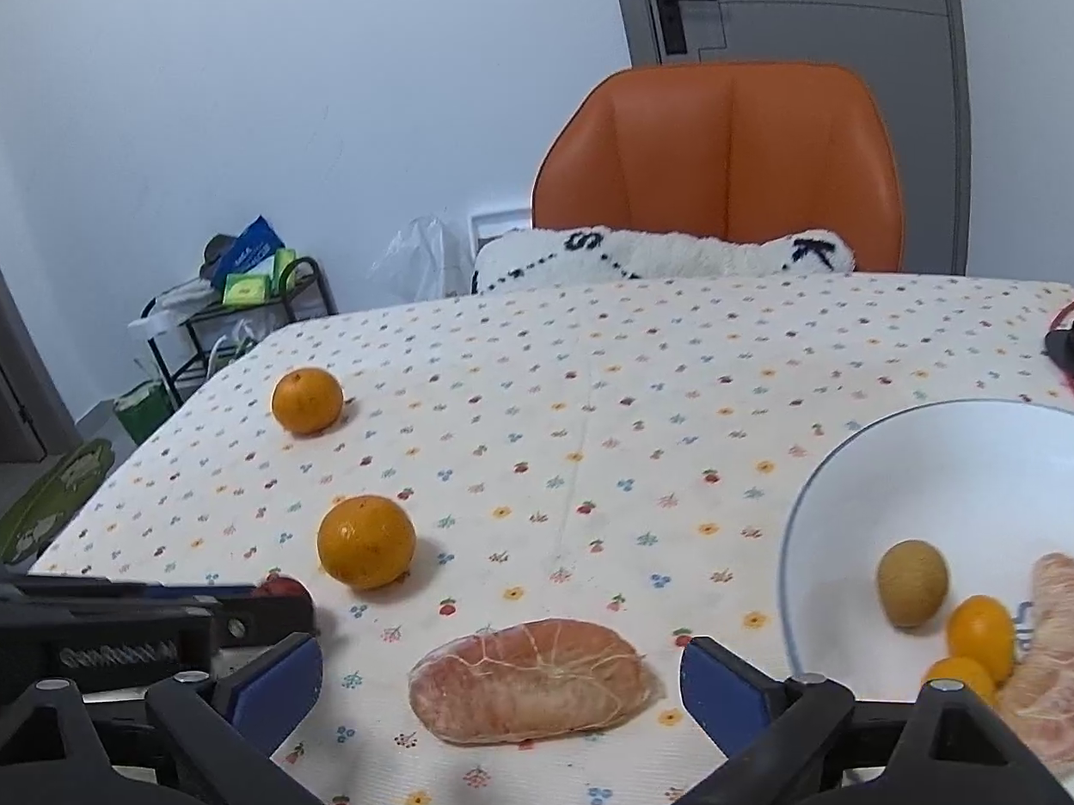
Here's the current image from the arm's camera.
Operator: How wide must the gripper open to fit around the peeled pomelo segment near (540,679)?
Robot: About 36 mm.
Operator: depth of the white bowl
Robot: About 196 mm.
Operator: Guess the length of the peeled pomelo segment near (540,679).
Robot: About 74 mm.
Operator: How far back from the lens is the peeled pomelo segment near (540,679)?
Robot: About 188 mm.
Operator: need distance the peeled pomelo segment near (540,679) to the white bowl near (998,485)
Robot: About 192 mm.
